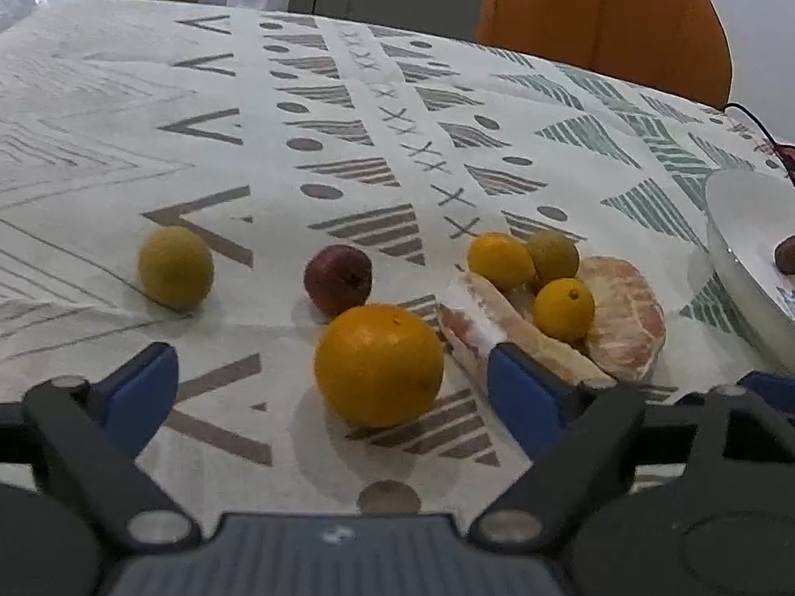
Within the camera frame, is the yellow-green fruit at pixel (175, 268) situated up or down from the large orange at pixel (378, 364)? up
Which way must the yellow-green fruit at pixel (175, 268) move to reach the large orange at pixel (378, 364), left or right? right
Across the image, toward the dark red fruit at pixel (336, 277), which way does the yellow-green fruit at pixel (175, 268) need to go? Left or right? right
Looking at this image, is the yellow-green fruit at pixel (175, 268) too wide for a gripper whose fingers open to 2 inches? No.
